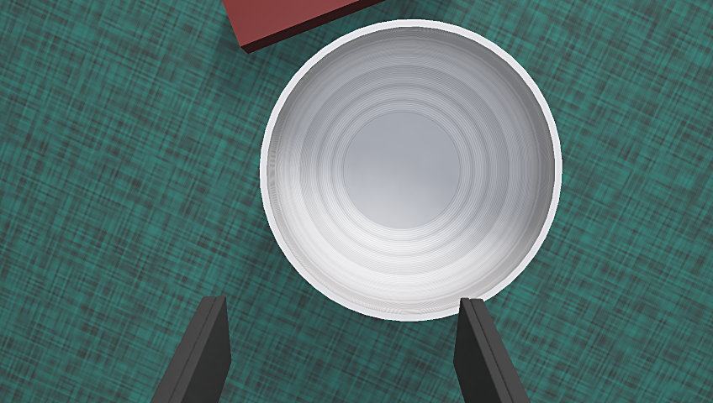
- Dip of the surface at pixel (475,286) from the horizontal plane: 80 degrees
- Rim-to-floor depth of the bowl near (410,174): 4.3 centimetres
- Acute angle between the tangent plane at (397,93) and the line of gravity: 58 degrees
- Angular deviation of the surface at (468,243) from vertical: 46 degrees
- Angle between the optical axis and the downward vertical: 5 degrees
